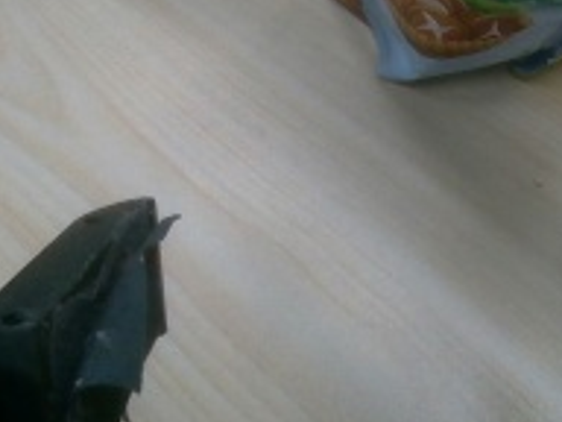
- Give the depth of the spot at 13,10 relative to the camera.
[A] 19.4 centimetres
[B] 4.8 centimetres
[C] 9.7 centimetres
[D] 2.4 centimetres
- A
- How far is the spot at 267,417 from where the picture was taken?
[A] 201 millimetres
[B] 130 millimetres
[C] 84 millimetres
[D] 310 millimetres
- B
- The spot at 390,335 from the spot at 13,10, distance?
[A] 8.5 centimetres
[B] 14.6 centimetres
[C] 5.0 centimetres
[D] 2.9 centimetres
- B
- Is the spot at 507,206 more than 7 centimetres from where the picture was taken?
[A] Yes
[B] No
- A
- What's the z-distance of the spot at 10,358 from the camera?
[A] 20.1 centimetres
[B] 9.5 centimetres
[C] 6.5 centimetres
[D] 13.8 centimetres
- C
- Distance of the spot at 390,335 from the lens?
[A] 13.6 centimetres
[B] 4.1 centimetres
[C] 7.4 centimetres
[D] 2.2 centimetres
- A
